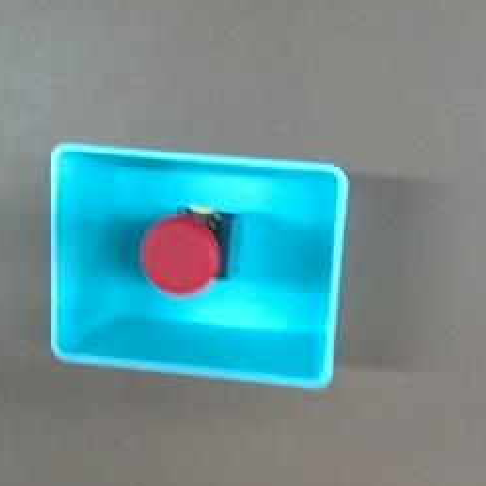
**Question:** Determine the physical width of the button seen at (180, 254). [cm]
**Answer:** Around 4.1 cm.

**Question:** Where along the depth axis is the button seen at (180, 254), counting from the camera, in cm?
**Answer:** Around 36.1 cm.

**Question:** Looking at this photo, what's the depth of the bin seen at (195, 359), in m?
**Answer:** Around 0.396 m.

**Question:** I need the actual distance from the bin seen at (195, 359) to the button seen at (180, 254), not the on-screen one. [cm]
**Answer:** Around 6.2 cm.

